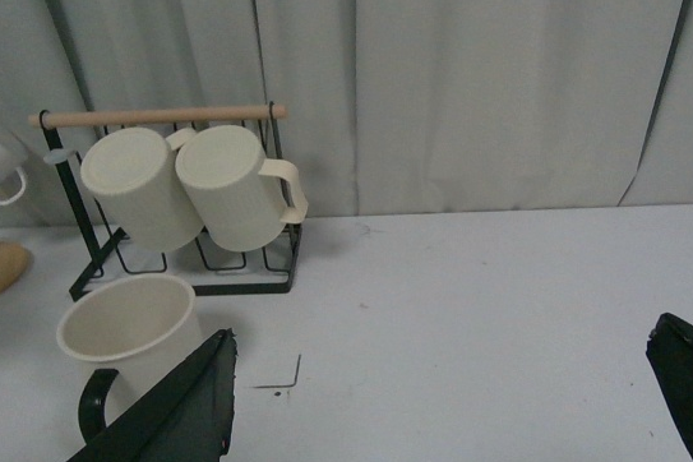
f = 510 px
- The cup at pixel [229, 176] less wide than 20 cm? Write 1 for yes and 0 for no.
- 1
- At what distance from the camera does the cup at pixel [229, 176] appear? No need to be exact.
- 0.42 m
